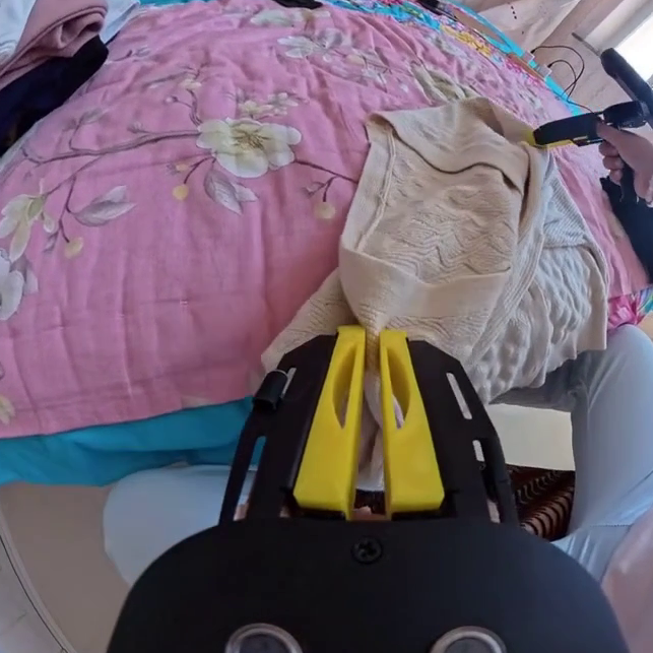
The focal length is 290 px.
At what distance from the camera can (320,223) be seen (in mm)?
246

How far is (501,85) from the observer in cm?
48.1

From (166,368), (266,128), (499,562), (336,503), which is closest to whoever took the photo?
(499,562)

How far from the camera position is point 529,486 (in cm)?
35.4

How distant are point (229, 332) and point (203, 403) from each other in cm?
5.8

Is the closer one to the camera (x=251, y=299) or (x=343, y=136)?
(x=251, y=299)

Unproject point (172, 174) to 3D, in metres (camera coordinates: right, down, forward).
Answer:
(-0.149, -0.139, 0.229)

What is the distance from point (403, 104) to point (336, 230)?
0.278 m

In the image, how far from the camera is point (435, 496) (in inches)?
2.26

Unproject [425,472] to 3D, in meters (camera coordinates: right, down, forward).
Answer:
(0.023, 0.037, 0.063)

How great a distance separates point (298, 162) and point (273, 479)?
0.280 meters

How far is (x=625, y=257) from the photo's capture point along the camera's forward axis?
395 millimetres

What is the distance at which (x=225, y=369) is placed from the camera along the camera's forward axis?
0.704ft

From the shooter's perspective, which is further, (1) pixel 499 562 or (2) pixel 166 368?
(2) pixel 166 368

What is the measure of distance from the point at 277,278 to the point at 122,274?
13.0 centimetres

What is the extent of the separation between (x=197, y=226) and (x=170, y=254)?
0.032 m

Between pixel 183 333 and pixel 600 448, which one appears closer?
pixel 183 333

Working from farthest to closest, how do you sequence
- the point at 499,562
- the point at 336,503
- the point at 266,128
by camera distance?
the point at 266,128, the point at 336,503, the point at 499,562

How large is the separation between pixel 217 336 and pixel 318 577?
0.193 metres

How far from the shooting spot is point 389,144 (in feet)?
0.894

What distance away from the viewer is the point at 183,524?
0.615ft

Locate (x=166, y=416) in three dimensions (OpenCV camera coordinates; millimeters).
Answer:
(-131, 71, 209)

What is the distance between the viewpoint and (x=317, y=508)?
0.202 feet
